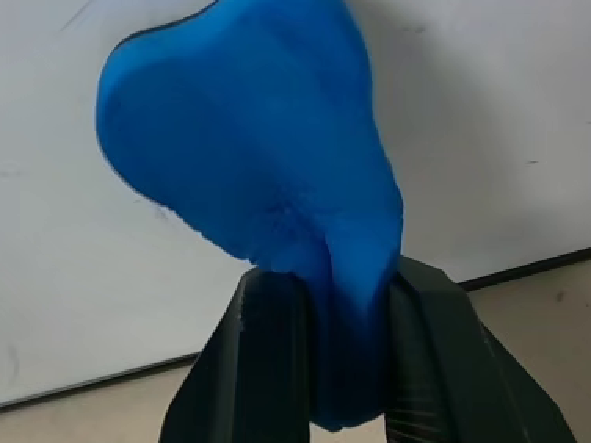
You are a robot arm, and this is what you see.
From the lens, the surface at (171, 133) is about 8.0 cm away.
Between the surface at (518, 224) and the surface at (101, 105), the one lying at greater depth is the surface at (518, 224).
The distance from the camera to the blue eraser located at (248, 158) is 8.1 cm.
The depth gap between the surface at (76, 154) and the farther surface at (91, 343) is 4.3 cm.
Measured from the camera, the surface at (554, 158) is 11.8 cm away.
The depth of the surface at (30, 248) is 11.2 cm.
